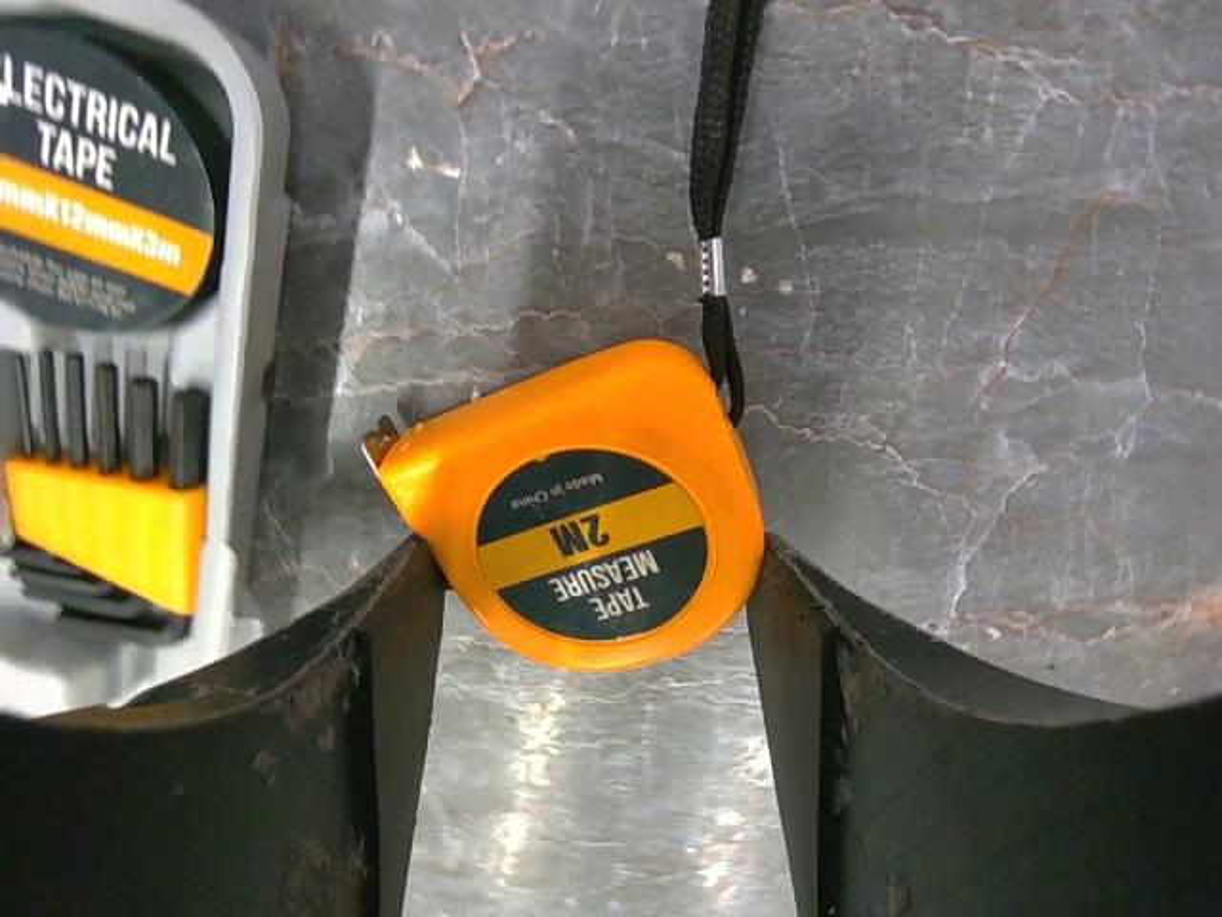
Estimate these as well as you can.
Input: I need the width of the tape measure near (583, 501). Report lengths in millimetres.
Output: 56 mm.
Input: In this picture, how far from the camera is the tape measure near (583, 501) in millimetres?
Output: 127 mm.
